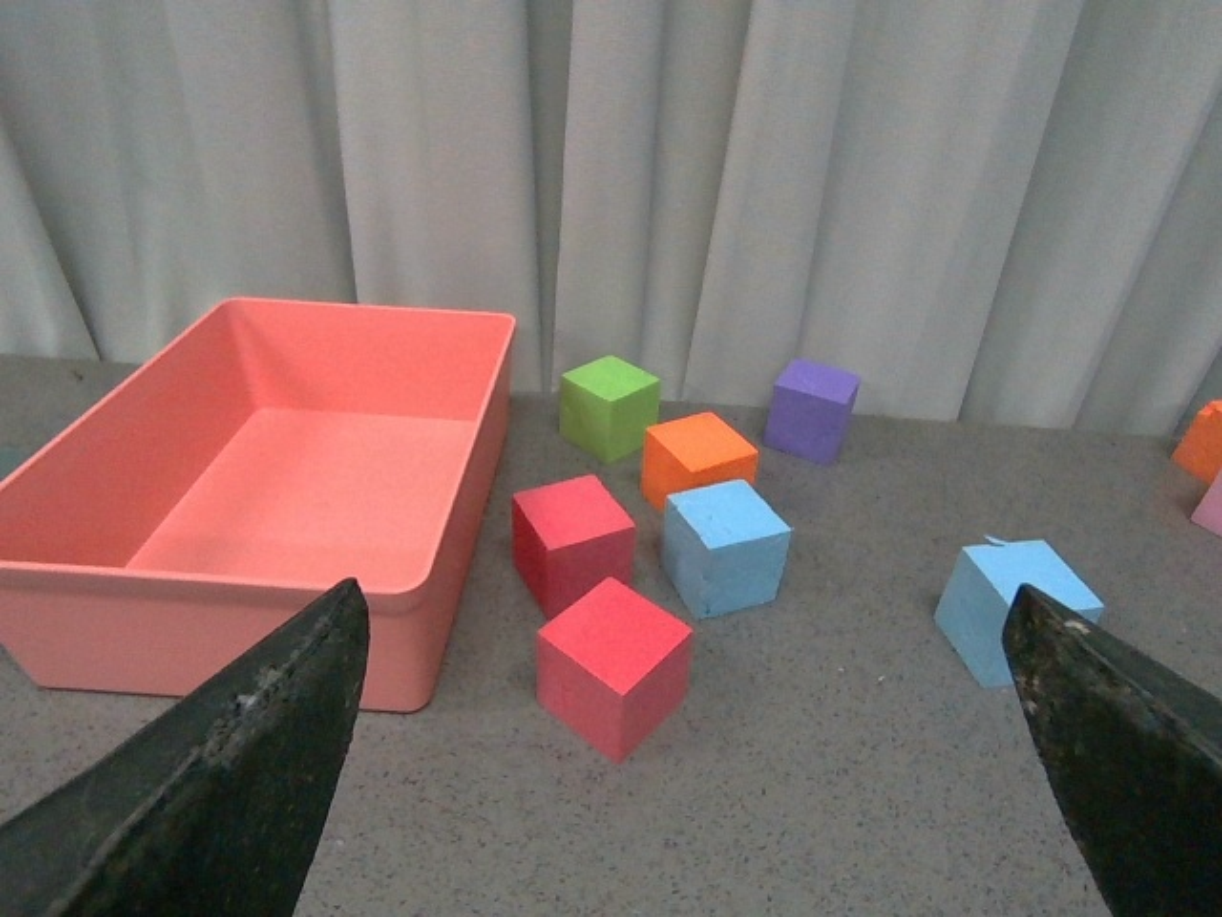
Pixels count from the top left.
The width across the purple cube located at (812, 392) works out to 66 millimeters.
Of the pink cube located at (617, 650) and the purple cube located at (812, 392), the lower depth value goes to the pink cube.
